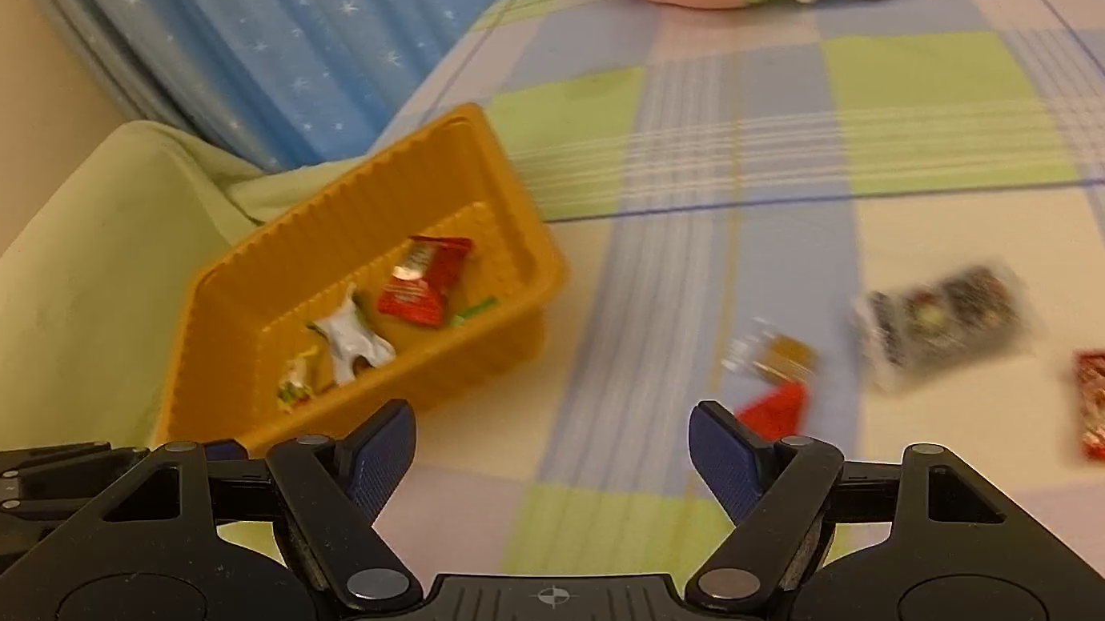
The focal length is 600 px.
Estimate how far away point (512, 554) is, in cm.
25.1
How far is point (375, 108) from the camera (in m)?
1.10
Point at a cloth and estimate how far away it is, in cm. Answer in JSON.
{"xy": [774, 160], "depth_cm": 35.0}
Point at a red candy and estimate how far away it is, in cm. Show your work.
Pixel: (418, 286)
Endpoints: (407, 320), (439, 237)
Apparent size = √((439 - 407)² + (320 - 237)²) = 89 px
Actual size ≈ 5.7 cm
Depth = focal length × actual size / apparent size = 600 × 5.7 / 89 = 38.4 cm
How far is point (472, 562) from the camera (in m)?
0.26
